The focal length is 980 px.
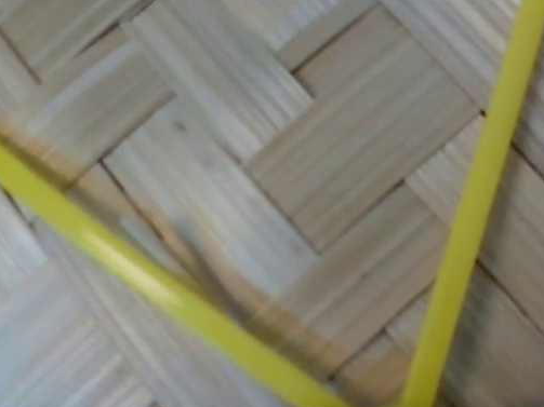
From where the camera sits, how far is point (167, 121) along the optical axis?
13.8 centimetres

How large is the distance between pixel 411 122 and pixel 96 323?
5.0 cm

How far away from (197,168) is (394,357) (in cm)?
3.7

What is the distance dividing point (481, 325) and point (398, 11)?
4.4 centimetres

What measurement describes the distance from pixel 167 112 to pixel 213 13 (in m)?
0.01

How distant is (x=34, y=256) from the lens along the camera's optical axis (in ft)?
0.45

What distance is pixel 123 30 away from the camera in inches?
5.59

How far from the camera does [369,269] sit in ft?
0.41

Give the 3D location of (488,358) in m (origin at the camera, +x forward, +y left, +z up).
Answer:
(0.124, -0.028, -0.020)

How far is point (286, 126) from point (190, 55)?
0.02 meters

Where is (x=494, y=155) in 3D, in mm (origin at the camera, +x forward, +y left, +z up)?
(128, -29, 6)

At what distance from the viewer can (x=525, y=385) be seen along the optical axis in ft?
0.41

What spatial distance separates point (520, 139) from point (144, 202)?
0.171 ft

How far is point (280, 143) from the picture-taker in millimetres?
134

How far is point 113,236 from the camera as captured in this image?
0.13 meters

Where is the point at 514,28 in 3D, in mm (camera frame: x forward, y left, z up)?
(130, -32, 24)

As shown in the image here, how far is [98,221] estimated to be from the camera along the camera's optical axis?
13.4 centimetres

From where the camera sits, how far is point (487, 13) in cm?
13.1
